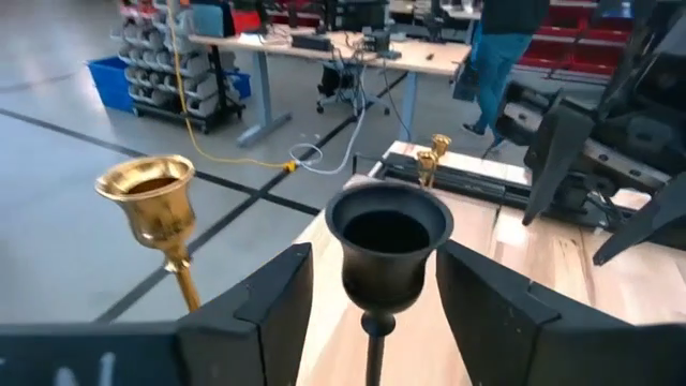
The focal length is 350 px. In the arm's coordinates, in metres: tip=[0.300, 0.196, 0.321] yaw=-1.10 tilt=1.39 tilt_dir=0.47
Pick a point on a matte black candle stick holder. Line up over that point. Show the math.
Matte black candle stick holder: pixel (389, 221)
Going straight down, the gripper lands at: (377, 256)
Gap right in the image: about 0.003 m
Gap up in the image: about 0.004 m
Image right, in the arm's axes = (cos(yaw), sin(yaw)) = (cos(-1.10), sin(-1.10)) = (0.454, -0.891)
Image up, in the arm's axes = (-sin(yaw), cos(yaw)) = (0.891, 0.454)
Move = gap right * image right + gap up * image up = 0.003 * (0.454, -0.891) + 0.004 * (0.891, 0.454) = (0.005, -0.001) m
Goal = tip + move = (0.300, 0.196) + (0.005, -0.001) = (0.305, 0.195) m
Distance to move = sqrt(0.005^2 + (-0.001)^2) = 0.005 m
Lined up before the move (within 0.02 m)? 0.005 < 0.02, so yes
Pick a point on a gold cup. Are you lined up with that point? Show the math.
Gold cup: pixel (144, 183)
Going straight down, the gripper lands at: (377, 256)
Gap right in the image: about -0.086 m
Gap up in the image: about 0.029 m
Image right, in the arm's axes = (cos(yaw), sin(yaw)) = (cos(-1.10), sin(-1.10)) = (0.454, -0.891)
Image up, in the arm's axes = (-sin(yaw), cos(yaw)) = (0.891, 0.454)
Move = gap right * image right + gap up * image up = -0.086 * (0.454, -0.891) + 0.029 * (0.891, 0.454) = (-0.013, 0.090) m
Goal = tip + move = (0.300, 0.196) + (-0.013, 0.090) = (0.287, 0.286) m
Distance to move = sqrt((-0.013)^2 + 0.090^2) = 0.091 m
Lined up (within 0.02 m)? 0.091 >= 0.02, so no
